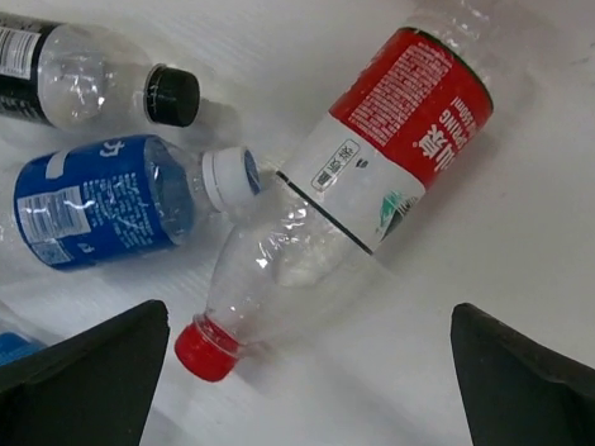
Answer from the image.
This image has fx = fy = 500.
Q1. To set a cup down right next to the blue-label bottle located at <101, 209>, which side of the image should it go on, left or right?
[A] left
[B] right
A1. [A] left

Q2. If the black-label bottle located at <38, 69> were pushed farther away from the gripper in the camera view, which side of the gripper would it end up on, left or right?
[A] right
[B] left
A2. [B] left

